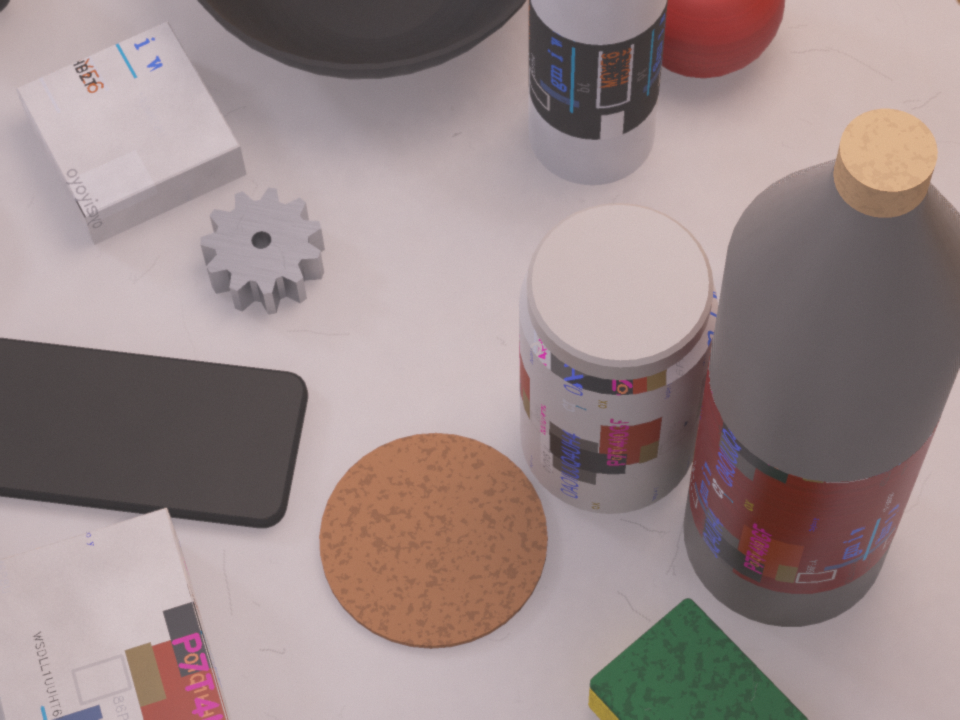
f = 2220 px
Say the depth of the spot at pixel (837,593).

Somewhere near 91.5 centimeters.

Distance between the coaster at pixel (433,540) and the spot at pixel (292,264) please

It comes to 14.4 centimeters.

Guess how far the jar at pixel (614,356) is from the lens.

Approximately 84.0 centimeters.

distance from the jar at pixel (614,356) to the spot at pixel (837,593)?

Approximately 15.6 centimeters.

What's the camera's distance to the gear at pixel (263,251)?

Depth: 100.6 centimeters.

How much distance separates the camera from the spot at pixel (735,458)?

It's 82.6 centimeters away.

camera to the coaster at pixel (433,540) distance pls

95.9 centimeters from the camera.

